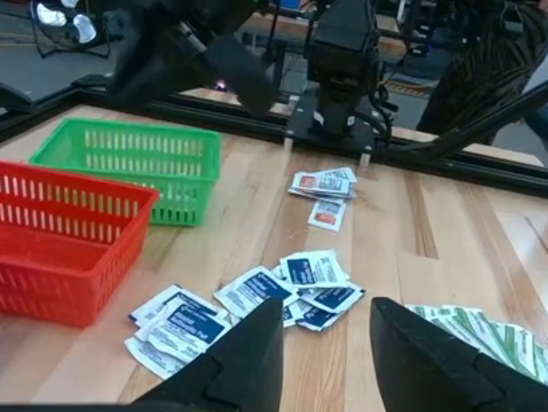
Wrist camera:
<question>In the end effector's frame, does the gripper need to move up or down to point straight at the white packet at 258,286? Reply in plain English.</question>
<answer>To aim directly at the white packet at 258,286, the end effector must shift, in its own frame, down.</answer>
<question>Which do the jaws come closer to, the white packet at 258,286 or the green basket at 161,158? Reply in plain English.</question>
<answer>The fingertips lie closer to one of the white packet at 258,286 and the green basket at 161,158: the white packet.</answer>
